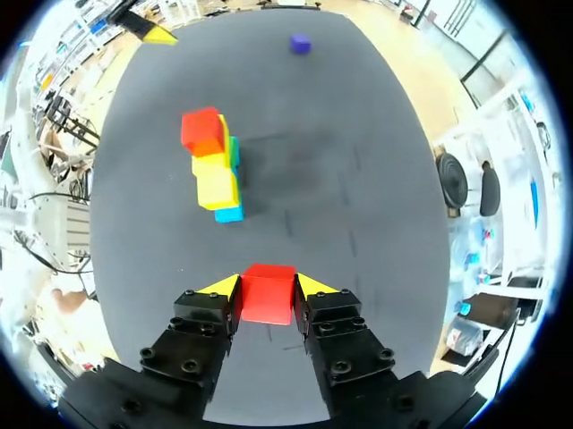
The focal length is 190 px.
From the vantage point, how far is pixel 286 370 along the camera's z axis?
0.21 m

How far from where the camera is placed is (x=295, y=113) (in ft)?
0.86

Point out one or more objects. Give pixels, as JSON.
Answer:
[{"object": "small purple cube", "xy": [300, 44]}]

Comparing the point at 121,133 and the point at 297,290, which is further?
the point at 121,133

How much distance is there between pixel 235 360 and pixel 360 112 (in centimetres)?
44.3

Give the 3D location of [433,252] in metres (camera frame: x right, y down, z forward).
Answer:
(0.271, 0.076, 0.231)

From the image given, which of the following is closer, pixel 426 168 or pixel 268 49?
pixel 426 168

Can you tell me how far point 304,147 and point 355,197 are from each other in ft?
0.33

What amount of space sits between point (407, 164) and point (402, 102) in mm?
145

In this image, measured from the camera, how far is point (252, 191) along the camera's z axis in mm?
246

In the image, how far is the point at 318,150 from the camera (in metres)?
0.25

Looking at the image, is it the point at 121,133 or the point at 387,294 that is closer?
the point at 387,294

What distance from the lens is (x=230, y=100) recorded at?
267 mm

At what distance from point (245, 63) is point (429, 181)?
1.311ft

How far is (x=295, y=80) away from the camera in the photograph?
27.2 centimetres

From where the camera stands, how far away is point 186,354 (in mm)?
42

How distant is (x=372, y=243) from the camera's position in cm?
23.5

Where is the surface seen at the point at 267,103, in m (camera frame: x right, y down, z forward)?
(-0.011, -0.166, 0.265)
